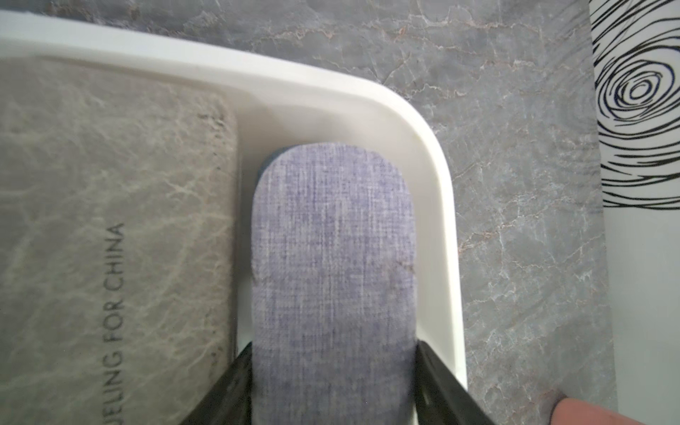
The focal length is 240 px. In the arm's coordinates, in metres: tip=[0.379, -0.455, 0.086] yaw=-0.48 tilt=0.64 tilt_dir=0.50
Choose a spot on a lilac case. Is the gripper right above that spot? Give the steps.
Lilac case: at (333, 257)
Going straight down, the gripper lands at: (337, 349)
Error right in the picture ≈ -0.009 m
Error up in the picture ≈ 0.036 m
Picture right, in the arm's axes = (cos(yaw), sin(yaw)) = (cos(-0.48), sin(-0.48)) = (0.887, -0.462)
Picture up, in the arm's axes = (-sin(yaw), cos(yaw)) = (0.462, 0.887)
Move = error right × picture right + error up × picture up = -0.009 × (0.887, -0.462) + 0.036 × (0.462, 0.887) = (0.009, 0.036) m
Goal = tip + move = (0.379, -0.455) + (0.009, 0.036) = (0.388, -0.419) m
Distance to move = √(0.009² + 0.036²) = 0.037 m
Lined up (within 0.02 m)? 0.037 ≥ 0.02, so no
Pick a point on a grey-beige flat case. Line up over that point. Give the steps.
Grey-beige flat case: at (110, 221)
Going straight down, the gripper lands at: (337, 349)
Error right in the picture ≈ -0.073 m
Error up in the picture ≈ 0.048 m
Picture right, in the arm's axes = (cos(yaw), sin(yaw)) = (cos(-0.48), sin(-0.48)) = (0.887, -0.462)
Picture up, in the arm's axes = (-sin(yaw), cos(yaw)) = (0.462, 0.887)
Move = error right × picture right + error up × picture up = -0.073 × (0.887, -0.462) + 0.048 × (0.462, 0.887) = (-0.043, 0.076) m
Goal = tip + move = (0.379, -0.455) + (-0.043, 0.076) = (0.336, -0.379) m
Distance to move = √((-0.043)² + 0.076²) = 0.087 m
Lined up before the move (within 0.02 m)? 0.087 ≥ 0.02, so no
